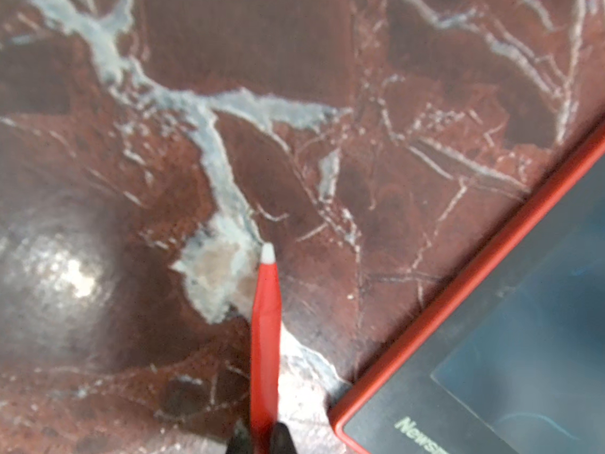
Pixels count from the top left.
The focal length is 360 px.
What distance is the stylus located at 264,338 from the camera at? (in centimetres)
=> approximately 8 centimetres
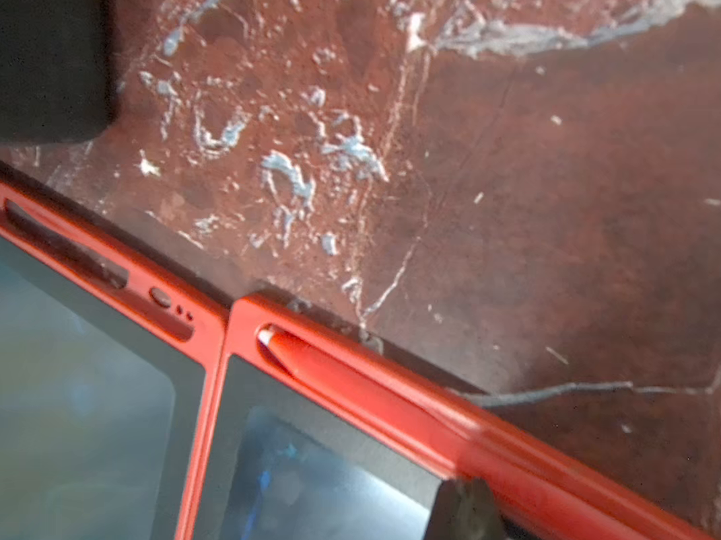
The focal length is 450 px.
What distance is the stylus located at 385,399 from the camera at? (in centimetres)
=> approximately 11 centimetres
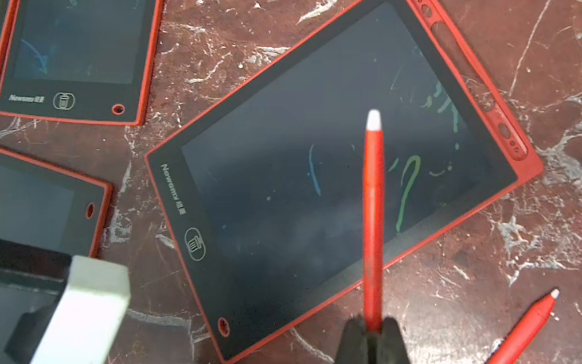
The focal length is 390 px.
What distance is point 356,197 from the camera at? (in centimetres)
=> approximately 24 centimetres
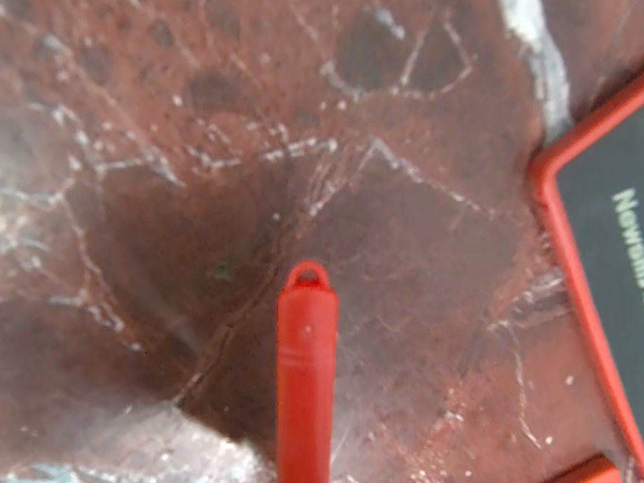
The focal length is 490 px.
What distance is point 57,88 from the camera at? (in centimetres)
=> approximately 7 centimetres
